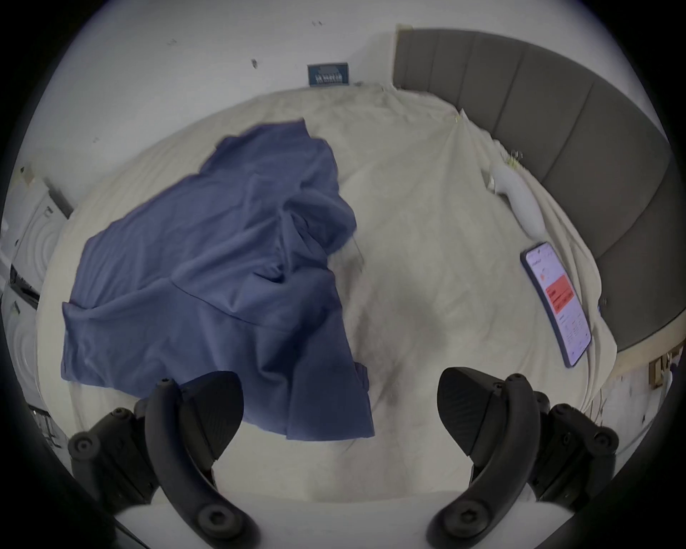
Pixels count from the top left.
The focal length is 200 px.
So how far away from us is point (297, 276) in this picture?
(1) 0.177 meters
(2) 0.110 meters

1

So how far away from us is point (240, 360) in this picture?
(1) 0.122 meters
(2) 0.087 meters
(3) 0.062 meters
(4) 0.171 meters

4

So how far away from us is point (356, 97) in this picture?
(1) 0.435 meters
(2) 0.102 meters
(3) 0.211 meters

1

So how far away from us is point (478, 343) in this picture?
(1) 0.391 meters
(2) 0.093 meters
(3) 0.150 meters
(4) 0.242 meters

3

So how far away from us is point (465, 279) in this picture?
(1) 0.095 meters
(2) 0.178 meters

2

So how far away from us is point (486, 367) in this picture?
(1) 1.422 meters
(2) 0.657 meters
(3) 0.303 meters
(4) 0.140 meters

4

